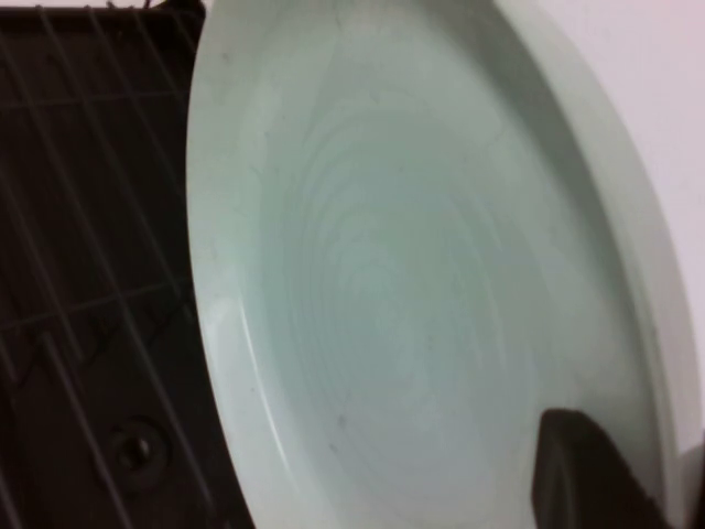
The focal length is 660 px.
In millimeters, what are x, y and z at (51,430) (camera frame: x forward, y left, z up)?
(304, 133, -72)

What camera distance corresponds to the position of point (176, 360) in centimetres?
34.4

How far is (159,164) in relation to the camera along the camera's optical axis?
1.243 ft

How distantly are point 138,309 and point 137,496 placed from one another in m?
0.092

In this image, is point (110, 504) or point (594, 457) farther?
point (110, 504)

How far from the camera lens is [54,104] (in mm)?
363

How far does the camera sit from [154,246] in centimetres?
35.8

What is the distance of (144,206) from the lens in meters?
0.363

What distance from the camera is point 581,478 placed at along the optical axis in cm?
8.9

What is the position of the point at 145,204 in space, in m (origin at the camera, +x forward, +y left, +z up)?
(0.364, 0.108, 0.037)

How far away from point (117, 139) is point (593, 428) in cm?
32.8

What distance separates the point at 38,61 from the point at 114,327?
15.8 cm

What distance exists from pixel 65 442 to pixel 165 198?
0.456 feet

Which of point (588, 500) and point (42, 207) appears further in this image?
point (42, 207)

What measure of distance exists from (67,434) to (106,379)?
30mm

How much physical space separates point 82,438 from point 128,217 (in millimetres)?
116

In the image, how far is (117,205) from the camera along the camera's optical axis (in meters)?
0.355

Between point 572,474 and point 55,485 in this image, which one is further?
point 55,485

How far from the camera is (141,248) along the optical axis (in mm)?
354

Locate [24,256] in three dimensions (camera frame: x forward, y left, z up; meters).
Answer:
(0.328, 0.156, 0.008)

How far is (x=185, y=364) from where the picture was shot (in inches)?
13.59
